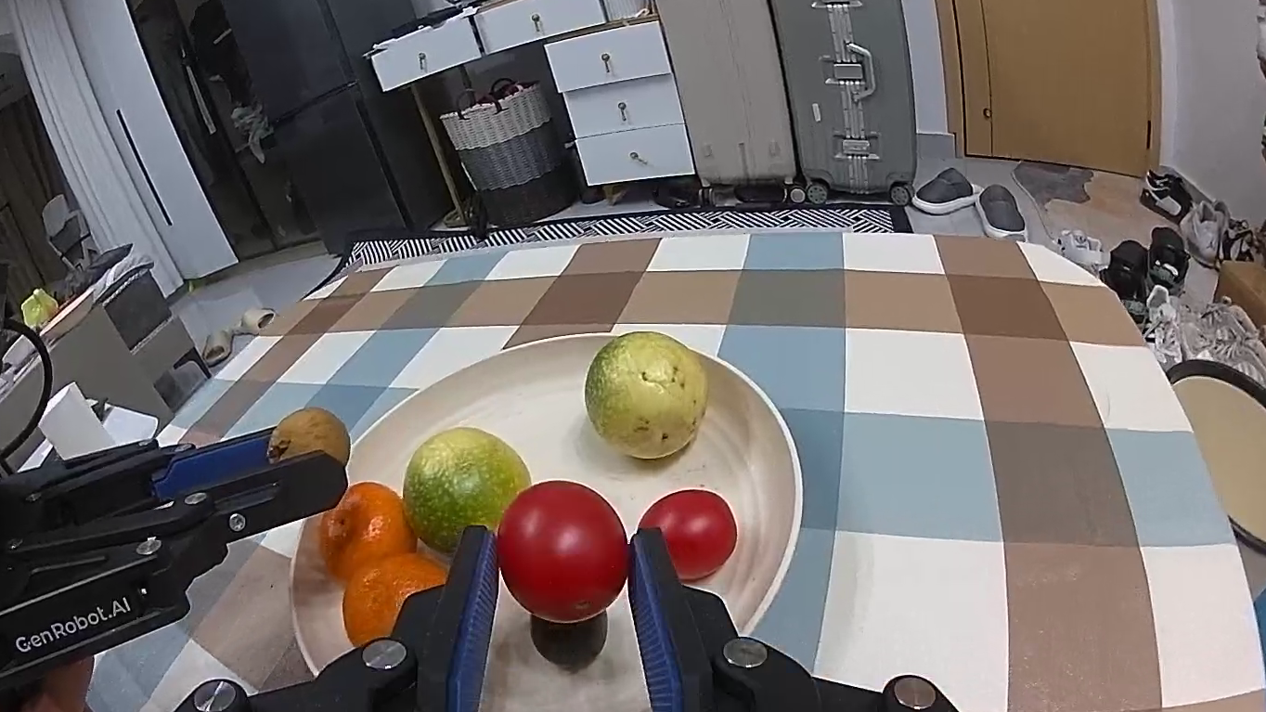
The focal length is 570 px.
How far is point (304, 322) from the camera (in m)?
0.491
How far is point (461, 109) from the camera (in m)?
1.659
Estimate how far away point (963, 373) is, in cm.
21.8
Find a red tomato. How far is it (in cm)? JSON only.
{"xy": [562, 550], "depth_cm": 11.8}
